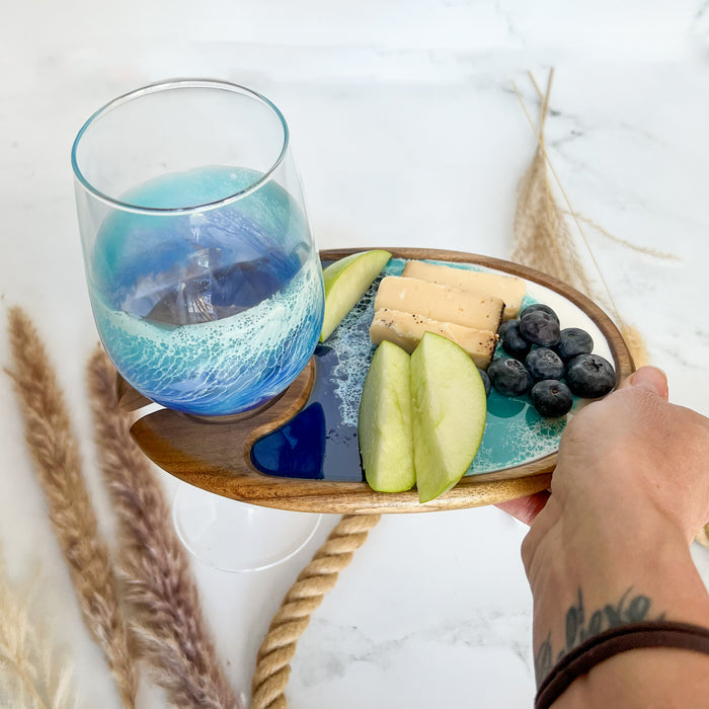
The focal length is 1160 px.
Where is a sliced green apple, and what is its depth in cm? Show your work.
Pixel: (444, 413)
Edges: (440, 494), (444, 338)
Span in the image = sqrt((444 - 440)^2 + (494 - 338)^2) = 156 px
Physical span ≈ 5.6 cm
Depth = focal length * physical span / span in the image = 1160 * 5.6 / 156 = 41.6 cm
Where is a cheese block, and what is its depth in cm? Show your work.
Pixel: (440, 303)
Edges: (379, 290), (501, 316)
Span in the image = sqrt((501 - 379)^2 + (316 - 290)^2) = 125 px
Physical span ≈ 5.0 cm
Depth = focal length * physical span / span in the image = 1160 * 5.0 / 125 = 46.4 cm
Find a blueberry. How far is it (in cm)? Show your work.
Pixel: (589, 376)
Edges: (566, 369), (615, 383)
Span in the image = sqrt((615 - 566)^2 + (383 - 369)^2) = 51 px
Physical span ≈ 1.9 cm
Depth = focal length * physical span / span in the image = 1160 * 1.9 / 51 = 43.2 cm
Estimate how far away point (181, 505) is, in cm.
51.0
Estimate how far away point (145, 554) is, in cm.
47.5
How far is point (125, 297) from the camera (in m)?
0.390
